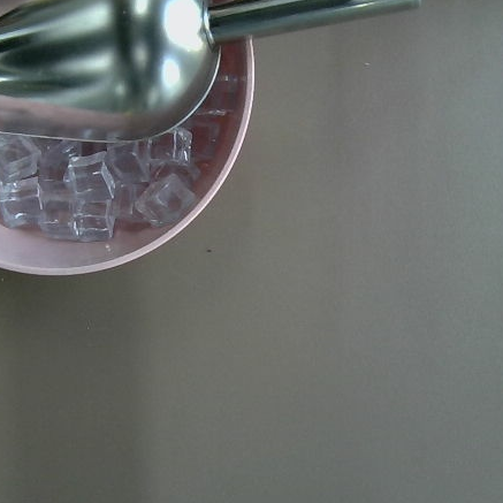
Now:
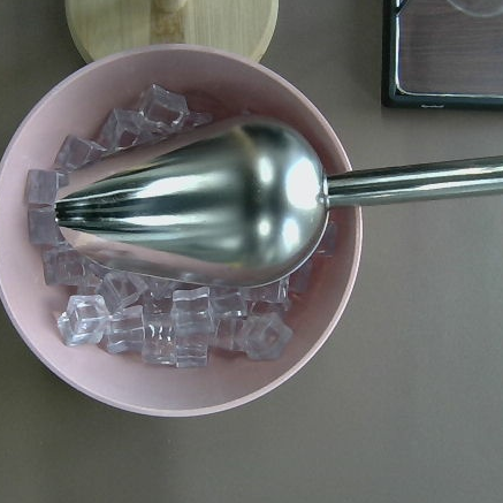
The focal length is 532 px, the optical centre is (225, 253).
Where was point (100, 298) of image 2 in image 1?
out of view
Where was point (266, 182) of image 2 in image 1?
[140, 14]
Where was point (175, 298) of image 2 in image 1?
[71, 165]
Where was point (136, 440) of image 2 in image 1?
[55, 328]
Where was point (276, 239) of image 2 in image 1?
[157, 81]
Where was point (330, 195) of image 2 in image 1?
[212, 27]
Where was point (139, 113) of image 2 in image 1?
out of view
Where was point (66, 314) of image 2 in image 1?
out of view
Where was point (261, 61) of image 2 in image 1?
out of view
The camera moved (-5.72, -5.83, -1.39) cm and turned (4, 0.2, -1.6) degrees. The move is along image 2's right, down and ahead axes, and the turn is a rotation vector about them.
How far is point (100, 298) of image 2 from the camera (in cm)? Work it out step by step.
In image 1: out of view, so can't triangulate
Depth ≈ 31.8 cm
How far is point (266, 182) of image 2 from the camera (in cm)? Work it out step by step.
In image 1: (140, 14)
Lens distortion: small
With the camera's turn undone = (140, 14) rotated by (-4, -0.2, 1.6) degrees = (147, 55)
Shift in y = 55 − 182 = -127 px
Pixels from centre = 55 − 253 = -198 px
Depth = (focal length × move down − pixels from centre × move ahead) ÷ shift = (532 × (-5.83) − (-198) × (-1.39)) ÷ (-127) = (-3101.56 − 275.22) ÷ (-127) = -3376.78 ÷ (-127) = 26.6 cm
